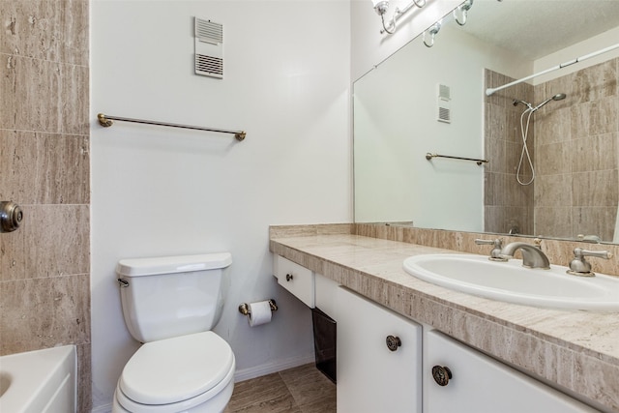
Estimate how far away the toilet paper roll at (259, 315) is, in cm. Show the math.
Opposite edges: (260, 301), (260, 325)
Real size ≈ 13.1 cm
Apparent size = 325 − 301 = 24 px
Focal length ≈ 280 px
Distance from the camera = focal length × real size ÷ apparent size = 280 × 13.1 ÷ 24 = 152.8 cm
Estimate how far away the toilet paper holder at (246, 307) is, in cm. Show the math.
Opposite edges: (238, 311), (277, 305)
Real size ≈ 22.0 cm
Apparent size = √((277 − 238)² + (311 − 305)²) = 39 px
Distance from the camera = focal length × real size ÷ apparent size = 280 × 22.0 ÷ 39 = 157.9 cm
